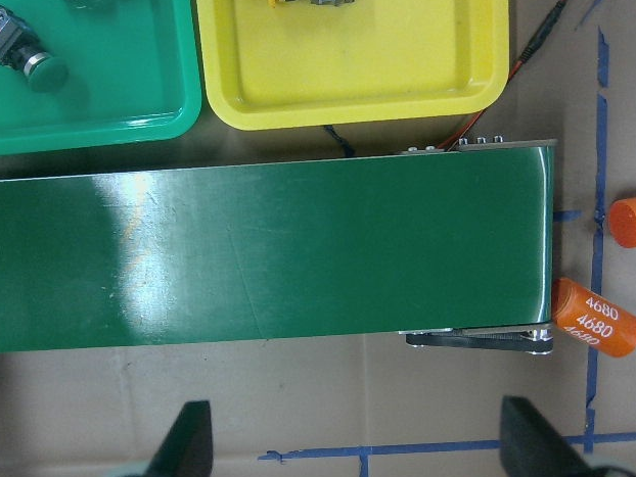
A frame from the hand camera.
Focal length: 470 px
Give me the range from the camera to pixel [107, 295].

404 millimetres

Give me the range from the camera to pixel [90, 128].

437 millimetres

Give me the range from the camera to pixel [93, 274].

401 millimetres

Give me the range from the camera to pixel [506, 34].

402 millimetres

